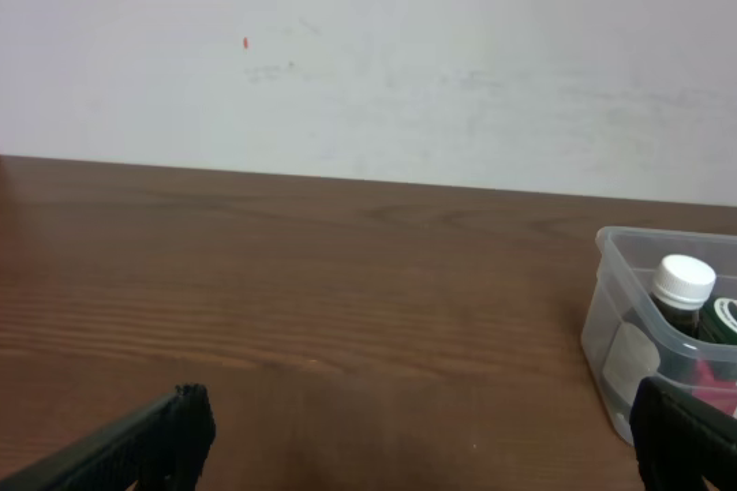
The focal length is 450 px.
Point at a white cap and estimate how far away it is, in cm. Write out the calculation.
Position in the image: (685, 277)
Edges: (657, 269), (709, 295)
Size in the image = √((709 − 657)² + (295 − 269)²) = 58 px
Physical size ≈ 3.2 cm
Distance = focal length × physical size ÷ size in the image = 450 × 3.2 ÷ 58 = 24.8 cm
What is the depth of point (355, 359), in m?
0.329
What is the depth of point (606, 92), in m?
0.543
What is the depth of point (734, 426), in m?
0.070
